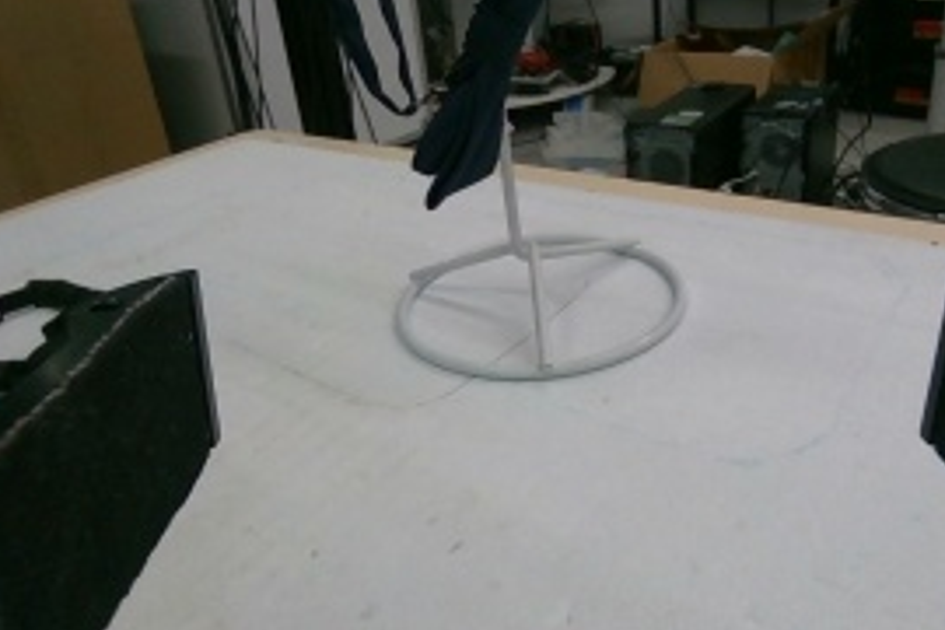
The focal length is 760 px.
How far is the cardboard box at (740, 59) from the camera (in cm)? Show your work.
Physical size ~ 60.1 cm
Opposite edges: (641, 77), (824, 45)
Size in pixels = sqrt((824 - 641)**2 + (77 - 45)**2) = 186 px
Distance from the camera = focal length * physical size / size in pixels = 760 * 60.1 / 186 = 245.6 cm
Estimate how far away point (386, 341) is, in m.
0.351
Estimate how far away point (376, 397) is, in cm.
31.0
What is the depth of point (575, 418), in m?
0.282
